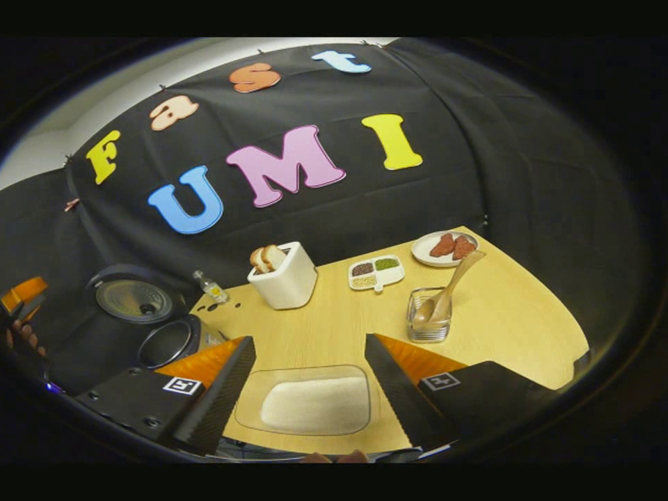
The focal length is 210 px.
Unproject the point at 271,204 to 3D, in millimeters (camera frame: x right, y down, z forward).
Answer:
(-226, -196, 746)

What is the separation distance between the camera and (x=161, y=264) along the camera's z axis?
761 mm

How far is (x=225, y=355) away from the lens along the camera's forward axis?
102 mm

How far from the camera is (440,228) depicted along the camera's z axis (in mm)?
820

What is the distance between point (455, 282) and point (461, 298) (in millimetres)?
167

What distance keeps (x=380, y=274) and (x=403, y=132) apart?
58.9 cm

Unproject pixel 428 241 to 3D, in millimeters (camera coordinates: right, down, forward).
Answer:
(321, -42, 658)

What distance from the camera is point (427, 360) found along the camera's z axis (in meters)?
0.10

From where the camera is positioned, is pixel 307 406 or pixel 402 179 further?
pixel 402 179

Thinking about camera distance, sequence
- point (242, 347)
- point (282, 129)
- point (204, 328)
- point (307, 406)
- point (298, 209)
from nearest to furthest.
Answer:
point (242, 347) → point (307, 406) → point (204, 328) → point (282, 129) → point (298, 209)

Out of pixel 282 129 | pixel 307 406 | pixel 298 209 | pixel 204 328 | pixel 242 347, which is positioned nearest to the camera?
pixel 242 347

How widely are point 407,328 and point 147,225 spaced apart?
112.5cm

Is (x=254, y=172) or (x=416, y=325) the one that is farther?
(x=254, y=172)

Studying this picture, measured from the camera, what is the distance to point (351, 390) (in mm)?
286

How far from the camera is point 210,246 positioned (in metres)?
0.82

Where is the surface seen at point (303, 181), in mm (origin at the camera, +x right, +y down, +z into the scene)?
(-102, -278, 706)

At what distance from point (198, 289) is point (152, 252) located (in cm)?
34.2

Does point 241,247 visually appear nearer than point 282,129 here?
No

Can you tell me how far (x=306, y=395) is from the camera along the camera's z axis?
0.969ft

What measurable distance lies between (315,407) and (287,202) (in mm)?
717

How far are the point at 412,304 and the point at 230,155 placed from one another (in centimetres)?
77.2

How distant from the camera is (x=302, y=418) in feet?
0.80

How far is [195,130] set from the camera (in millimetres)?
527
